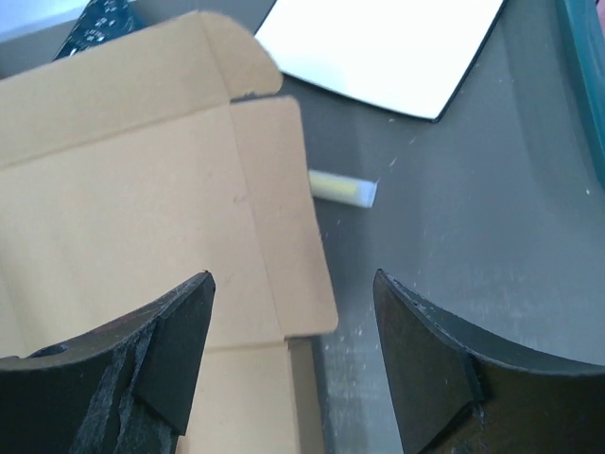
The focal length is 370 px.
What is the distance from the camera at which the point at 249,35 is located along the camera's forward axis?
224 mm

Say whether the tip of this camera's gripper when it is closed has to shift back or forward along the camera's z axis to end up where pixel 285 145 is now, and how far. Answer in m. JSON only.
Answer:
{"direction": "forward", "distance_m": 0.098}

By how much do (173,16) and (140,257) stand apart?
318 mm

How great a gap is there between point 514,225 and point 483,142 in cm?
7.8

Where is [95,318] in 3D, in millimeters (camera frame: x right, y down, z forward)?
(-179, 76, 318)

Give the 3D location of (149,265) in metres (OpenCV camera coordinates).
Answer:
(-0.123, 0.028, 0.298)

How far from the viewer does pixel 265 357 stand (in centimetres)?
34.6

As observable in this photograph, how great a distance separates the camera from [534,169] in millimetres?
311

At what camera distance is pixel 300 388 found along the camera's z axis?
1.093 feet

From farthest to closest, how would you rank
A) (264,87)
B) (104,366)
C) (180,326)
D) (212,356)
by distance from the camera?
(212,356) > (264,87) > (180,326) > (104,366)

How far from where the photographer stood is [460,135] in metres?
0.332

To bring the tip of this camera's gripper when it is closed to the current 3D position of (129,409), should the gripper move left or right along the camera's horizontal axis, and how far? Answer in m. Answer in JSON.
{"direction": "left", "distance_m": 0.033}

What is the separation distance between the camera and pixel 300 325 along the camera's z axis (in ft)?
0.880

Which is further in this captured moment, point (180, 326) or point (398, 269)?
point (398, 269)

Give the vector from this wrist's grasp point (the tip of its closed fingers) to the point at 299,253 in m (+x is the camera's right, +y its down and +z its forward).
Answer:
(0.001, -0.004, 0.108)

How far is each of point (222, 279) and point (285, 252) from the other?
2.34 inches

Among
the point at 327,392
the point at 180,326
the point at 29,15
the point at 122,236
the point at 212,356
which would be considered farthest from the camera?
the point at 29,15

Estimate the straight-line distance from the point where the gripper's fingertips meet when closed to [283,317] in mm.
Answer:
134

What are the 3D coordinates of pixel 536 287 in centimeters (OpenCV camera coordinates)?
(18.9, 4.6, 29.6)

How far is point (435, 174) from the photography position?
1.091 feet

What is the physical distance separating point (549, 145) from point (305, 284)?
241 millimetres

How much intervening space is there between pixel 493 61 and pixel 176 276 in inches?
13.30

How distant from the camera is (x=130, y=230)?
297mm

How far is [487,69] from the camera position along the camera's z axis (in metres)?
0.335

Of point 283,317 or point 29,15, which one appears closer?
point 283,317

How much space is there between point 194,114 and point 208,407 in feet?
0.876

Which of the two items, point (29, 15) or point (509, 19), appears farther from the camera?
point (29, 15)
